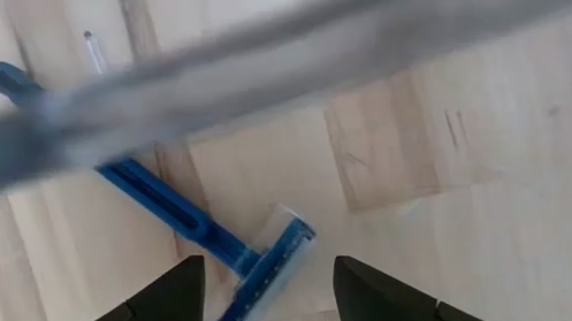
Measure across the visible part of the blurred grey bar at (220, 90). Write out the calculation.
Real size ≈ 2.6 cm
Edges: (205, 42), (231, 123)
Size in pixels = √((231 - 205)² + (123 - 42)²) = 85 px
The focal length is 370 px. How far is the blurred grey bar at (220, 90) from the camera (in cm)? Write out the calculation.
Distance from the camera = focal length × real size / size in pixels = 370 × 2.6 / 85 = 11.3 cm
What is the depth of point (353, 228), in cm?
11.7
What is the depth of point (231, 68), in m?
0.115
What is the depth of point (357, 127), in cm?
11.3
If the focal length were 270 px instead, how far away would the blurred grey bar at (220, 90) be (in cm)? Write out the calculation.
Distance from the camera = focal length × real size / size in pixels = 270 × 2.6 / 85 = 8.3 cm
